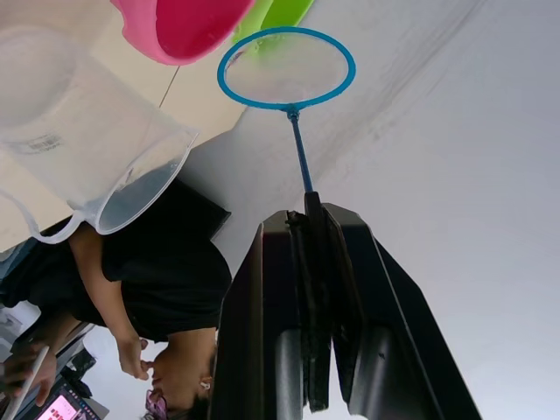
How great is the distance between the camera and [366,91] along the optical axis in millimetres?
771

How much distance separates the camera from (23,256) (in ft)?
2.708

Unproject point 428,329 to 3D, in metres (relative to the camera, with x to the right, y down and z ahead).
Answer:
(0.026, 0.022, 0.060)

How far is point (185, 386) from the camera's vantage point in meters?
0.869

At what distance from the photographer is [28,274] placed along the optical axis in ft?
2.787

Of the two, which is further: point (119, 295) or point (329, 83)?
point (119, 295)

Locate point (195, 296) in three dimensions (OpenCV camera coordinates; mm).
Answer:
(-222, 233, 896)

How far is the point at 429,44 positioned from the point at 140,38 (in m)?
0.675

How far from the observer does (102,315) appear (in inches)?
33.72

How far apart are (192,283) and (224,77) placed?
770mm

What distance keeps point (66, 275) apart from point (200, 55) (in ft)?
2.733

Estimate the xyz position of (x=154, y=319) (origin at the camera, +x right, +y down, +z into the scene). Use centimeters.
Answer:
(-33.3, 29.8, 90.2)

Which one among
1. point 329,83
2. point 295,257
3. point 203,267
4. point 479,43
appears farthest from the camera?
point 203,267

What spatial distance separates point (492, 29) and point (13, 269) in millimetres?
1187

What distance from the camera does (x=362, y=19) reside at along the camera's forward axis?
2.313 feet

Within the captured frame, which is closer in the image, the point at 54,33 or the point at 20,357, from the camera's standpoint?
the point at 54,33

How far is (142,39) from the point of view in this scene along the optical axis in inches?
7.32

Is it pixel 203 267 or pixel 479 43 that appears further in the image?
pixel 203 267

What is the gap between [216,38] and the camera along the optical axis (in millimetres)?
244

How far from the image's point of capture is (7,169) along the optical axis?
0.280 m

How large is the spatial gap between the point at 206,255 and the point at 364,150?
493 mm

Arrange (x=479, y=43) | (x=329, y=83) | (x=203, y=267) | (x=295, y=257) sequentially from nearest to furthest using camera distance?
(x=295, y=257) → (x=329, y=83) → (x=479, y=43) → (x=203, y=267)

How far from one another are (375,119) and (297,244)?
77.7 centimetres
